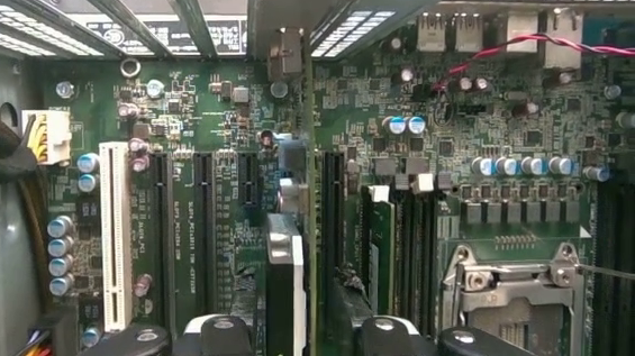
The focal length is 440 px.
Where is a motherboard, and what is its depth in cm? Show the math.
Position in the image: (448, 197)
Endpoints: (48, 228), (593, 209)
Size in the image = √((593 - 48)² + (228 - 209)²) = 545 px
Physical size ≈ 27.0 cm
Distance = focal length · physical size / size in the image = 440 · 27.0 / 545 = 21.8 cm
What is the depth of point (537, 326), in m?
0.23
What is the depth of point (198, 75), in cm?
21.0
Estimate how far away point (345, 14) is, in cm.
12.1
